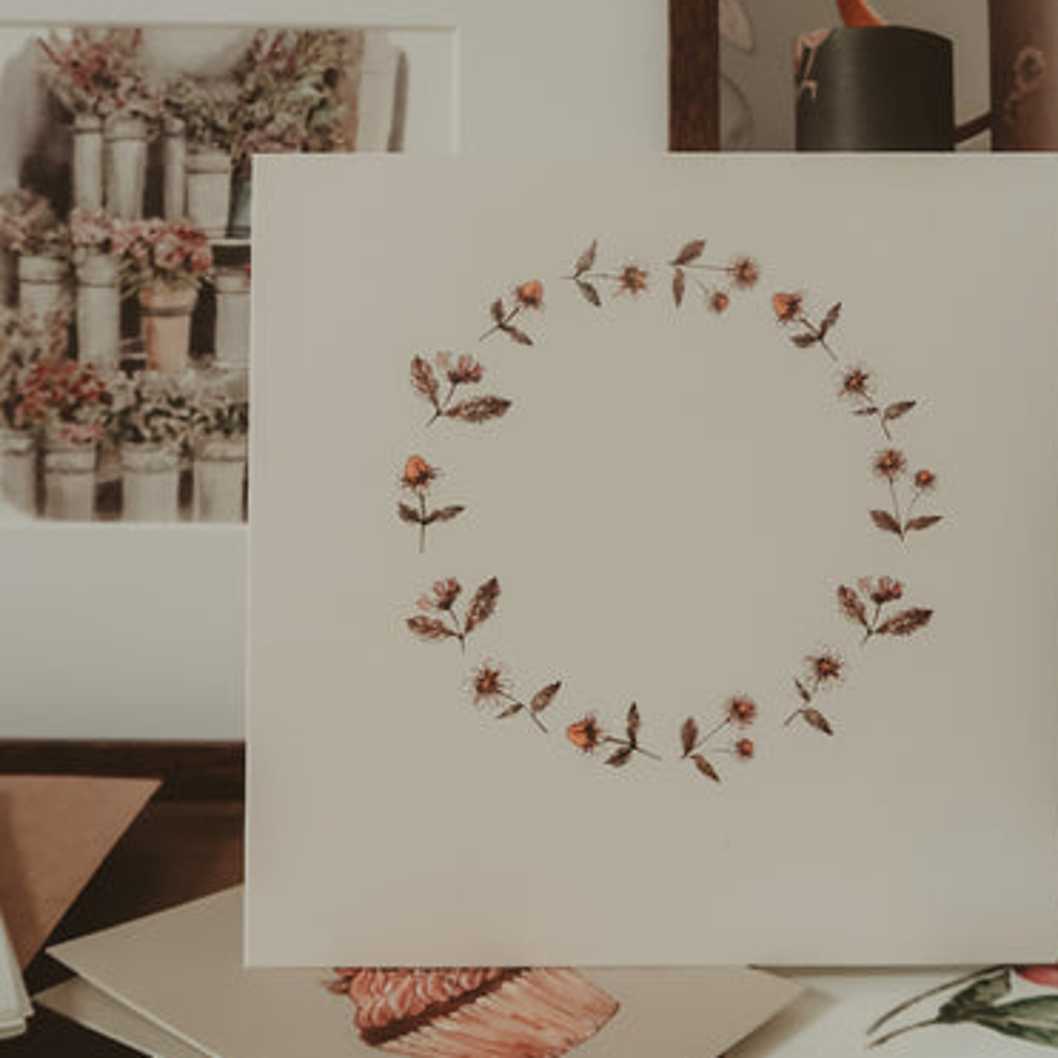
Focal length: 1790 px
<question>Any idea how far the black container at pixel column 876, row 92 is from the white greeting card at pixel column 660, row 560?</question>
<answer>The actual distance between the black container at pixel column 876, row 92 and the white greeting card at pixel column 660, row 560 is close to 114 mm.</answer>
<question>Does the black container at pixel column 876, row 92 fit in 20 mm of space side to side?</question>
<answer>no</answer>
